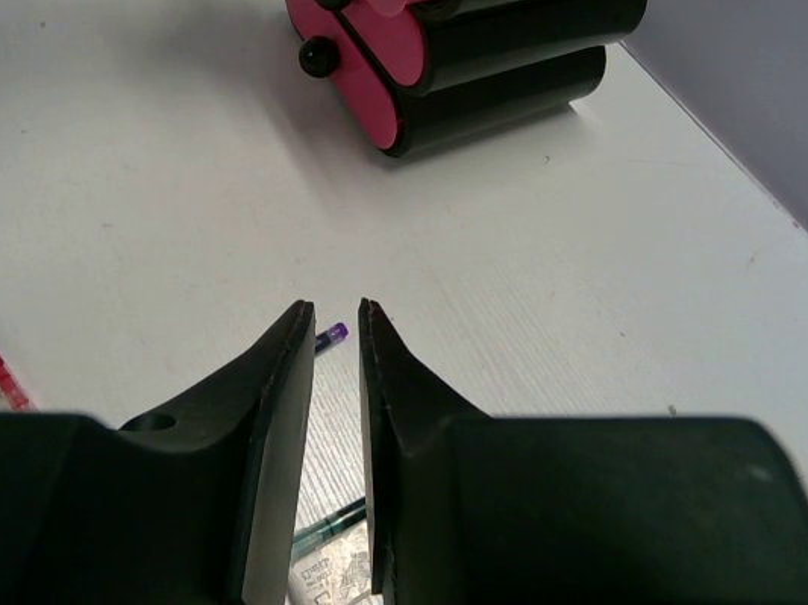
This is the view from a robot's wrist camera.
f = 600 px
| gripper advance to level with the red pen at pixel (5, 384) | 0.057 meters |
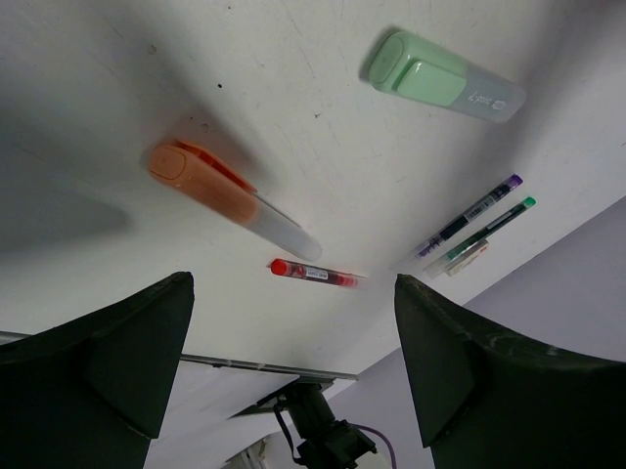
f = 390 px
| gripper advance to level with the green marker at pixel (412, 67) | 0.062 meters |
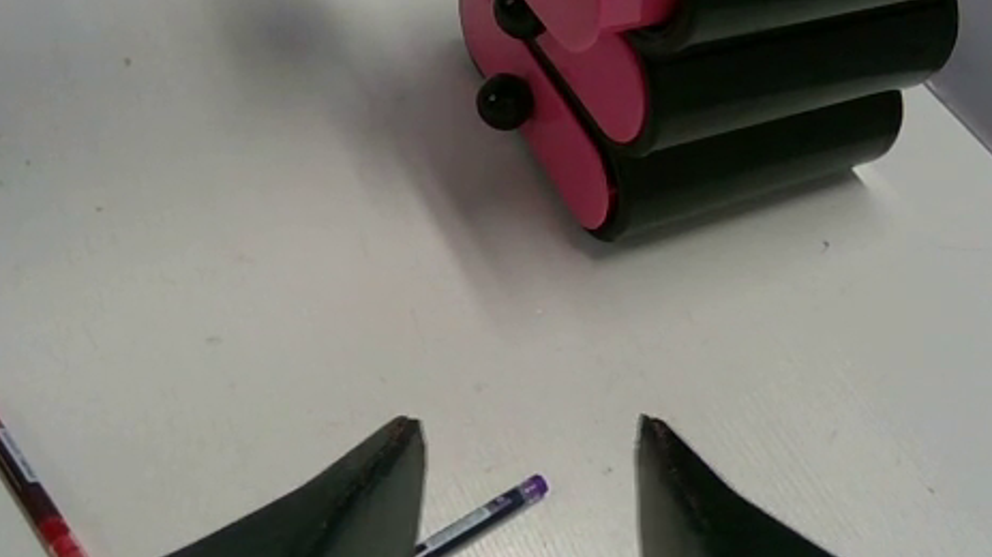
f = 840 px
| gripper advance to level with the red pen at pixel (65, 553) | 0.055 meters |
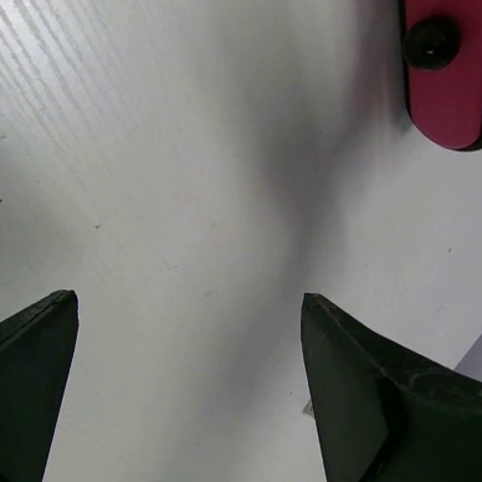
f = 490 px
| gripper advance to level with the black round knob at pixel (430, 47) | 0.178 meters |
